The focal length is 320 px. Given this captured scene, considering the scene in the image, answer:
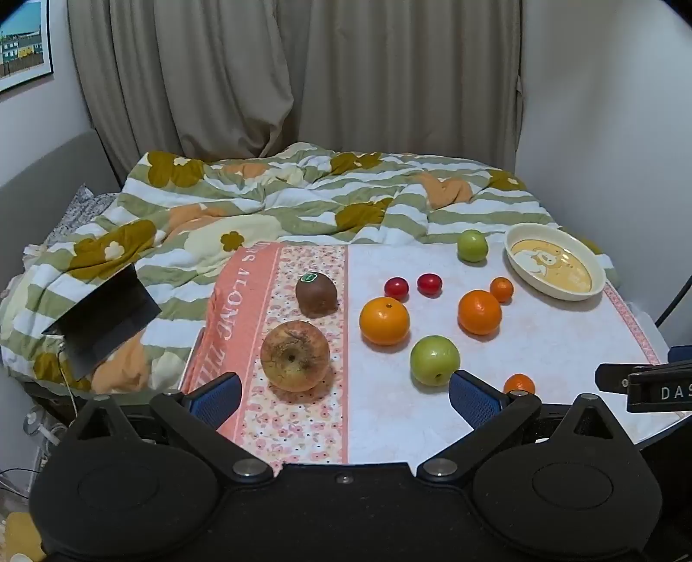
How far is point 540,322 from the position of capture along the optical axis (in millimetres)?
396

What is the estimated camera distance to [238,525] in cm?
4.4

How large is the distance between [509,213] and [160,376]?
1.119 m

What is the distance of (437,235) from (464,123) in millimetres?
941

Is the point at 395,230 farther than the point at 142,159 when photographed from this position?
No

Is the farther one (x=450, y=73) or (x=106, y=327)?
(x=450, y=73)

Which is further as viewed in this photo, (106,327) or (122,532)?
(106,327)

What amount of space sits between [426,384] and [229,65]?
4.689 feet

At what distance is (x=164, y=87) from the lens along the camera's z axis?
1.081 m

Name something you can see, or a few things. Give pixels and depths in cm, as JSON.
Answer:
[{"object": "kiwi", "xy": [316, 294], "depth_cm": 40.4}, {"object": "blemished apple", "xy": [295, 356], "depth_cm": 30.6}]

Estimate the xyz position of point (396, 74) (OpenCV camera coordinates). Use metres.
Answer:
(0.233, -1.047, 1.201)

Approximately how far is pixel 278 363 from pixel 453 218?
850mm

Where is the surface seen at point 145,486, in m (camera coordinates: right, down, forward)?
(-0.040, 0.037, 0.047)

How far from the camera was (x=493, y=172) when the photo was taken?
3.938ft

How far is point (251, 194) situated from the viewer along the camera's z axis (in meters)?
1.039

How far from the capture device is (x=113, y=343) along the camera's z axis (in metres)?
0.643

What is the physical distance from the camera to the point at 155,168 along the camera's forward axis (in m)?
0.992

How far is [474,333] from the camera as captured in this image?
379 mm
